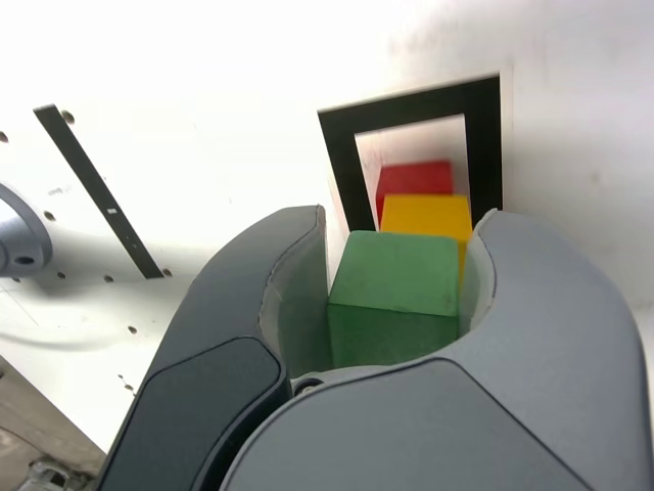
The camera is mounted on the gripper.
- Can you tell how far point (610, 138) is from the camera? Reply in plain English.
- Maybe 20.7 cm.
- What's the z-distance of point (33, 311) from the camera? Reply in plain English.
- 41.2 cm.
- For this image, determine the depth of point (541, 98). Reply in plain English.
- Roughly 20.2 cm.
- Could you estimate how far point (204, 53) is from the camera? Reply in plain English.
- I'd estimate 22.2 cm.
- What depth would a depth sensor at the camera report for point (94, 233)? Reply in plain English.
- Roughly 32.5 cm.
- Please tell me the depth of point (347, 161) as seen from the camera. Reply in plain English.
- Its depth is about 24.4 cm.
- Estimate the camera's range to point (414, 151). Reply in plain English.
- Estimated at 23.2 cm.
